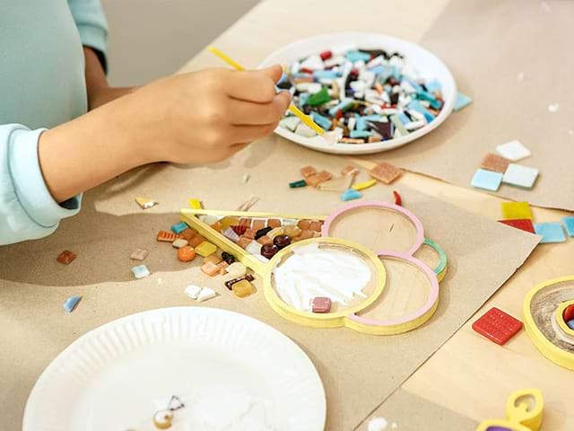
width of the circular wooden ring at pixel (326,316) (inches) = 3.2
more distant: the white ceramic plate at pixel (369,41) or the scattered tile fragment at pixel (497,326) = white ceramic plate
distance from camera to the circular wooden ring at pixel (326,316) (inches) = 28.4
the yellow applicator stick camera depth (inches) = 31.4
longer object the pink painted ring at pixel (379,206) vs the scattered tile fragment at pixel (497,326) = pink painted ring
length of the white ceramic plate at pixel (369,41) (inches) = 6.9
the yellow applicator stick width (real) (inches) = 0.2
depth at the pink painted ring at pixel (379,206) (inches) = 32.1
